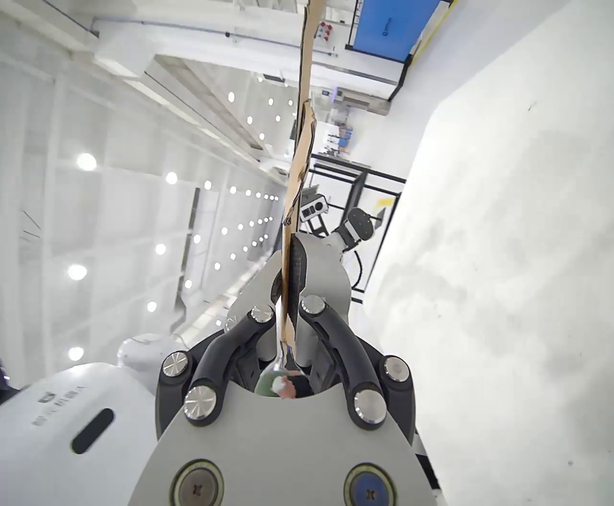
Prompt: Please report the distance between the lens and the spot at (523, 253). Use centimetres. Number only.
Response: 23.3

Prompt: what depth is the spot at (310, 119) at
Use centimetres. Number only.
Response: 10.5

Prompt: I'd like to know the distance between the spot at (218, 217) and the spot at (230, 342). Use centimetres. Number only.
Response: 555.8

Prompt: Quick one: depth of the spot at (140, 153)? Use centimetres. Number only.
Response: 316.2

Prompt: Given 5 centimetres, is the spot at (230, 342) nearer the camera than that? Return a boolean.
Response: false

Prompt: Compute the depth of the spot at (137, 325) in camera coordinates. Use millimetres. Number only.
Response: 3844

